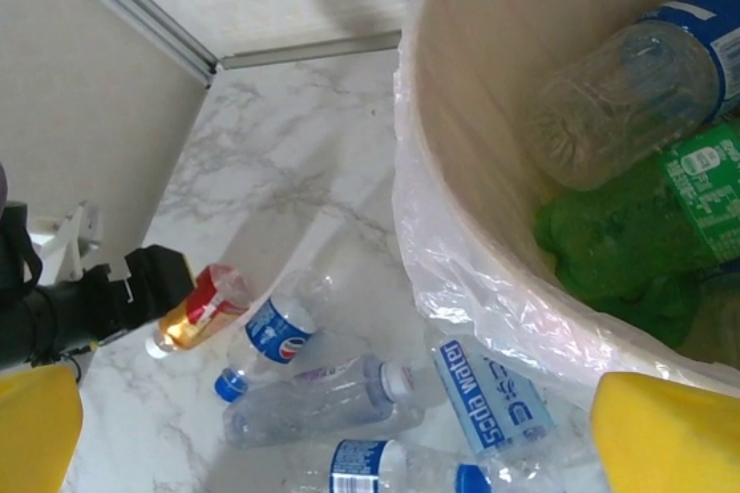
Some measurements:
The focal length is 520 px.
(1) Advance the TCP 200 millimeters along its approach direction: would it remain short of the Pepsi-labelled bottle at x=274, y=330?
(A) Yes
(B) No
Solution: A
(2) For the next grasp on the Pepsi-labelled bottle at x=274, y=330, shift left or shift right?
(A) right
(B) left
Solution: B
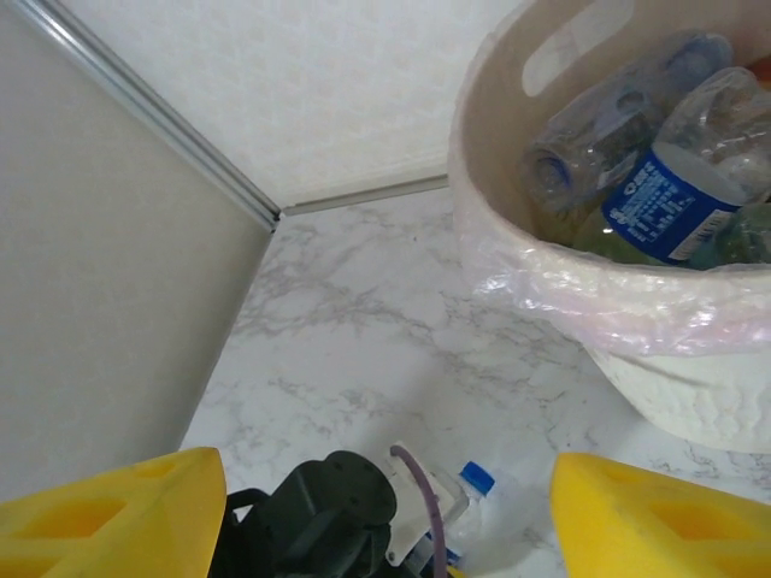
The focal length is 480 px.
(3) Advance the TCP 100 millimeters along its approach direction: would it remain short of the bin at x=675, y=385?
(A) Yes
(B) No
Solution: A
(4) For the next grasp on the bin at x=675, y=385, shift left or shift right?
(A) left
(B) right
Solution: B
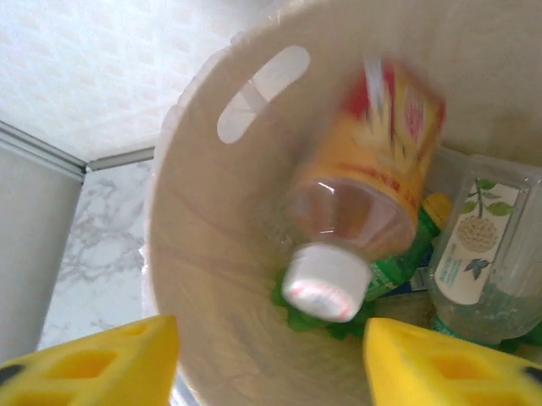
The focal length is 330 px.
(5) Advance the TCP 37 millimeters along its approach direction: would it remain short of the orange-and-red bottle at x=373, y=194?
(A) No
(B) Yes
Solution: B
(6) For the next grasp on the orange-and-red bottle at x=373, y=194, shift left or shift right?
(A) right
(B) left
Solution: A
